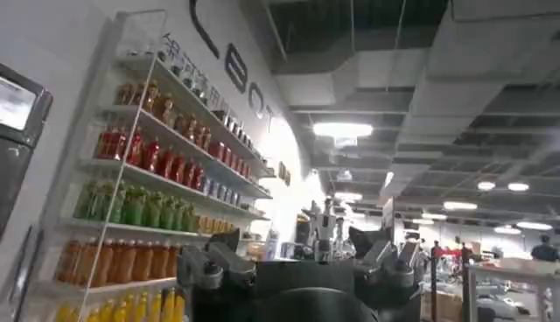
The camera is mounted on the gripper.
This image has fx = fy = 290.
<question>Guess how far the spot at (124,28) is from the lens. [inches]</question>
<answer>69.7 in.</answer>
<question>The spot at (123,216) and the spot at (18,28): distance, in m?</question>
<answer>0.993 m.</answer>
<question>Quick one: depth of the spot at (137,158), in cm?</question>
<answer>171.2 cm.</answer>
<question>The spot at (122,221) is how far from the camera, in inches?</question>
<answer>62.3 in.</answer>
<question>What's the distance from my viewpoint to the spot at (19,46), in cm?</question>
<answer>129.6 cm.</answer>
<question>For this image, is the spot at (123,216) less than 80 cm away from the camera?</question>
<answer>No.</answer>
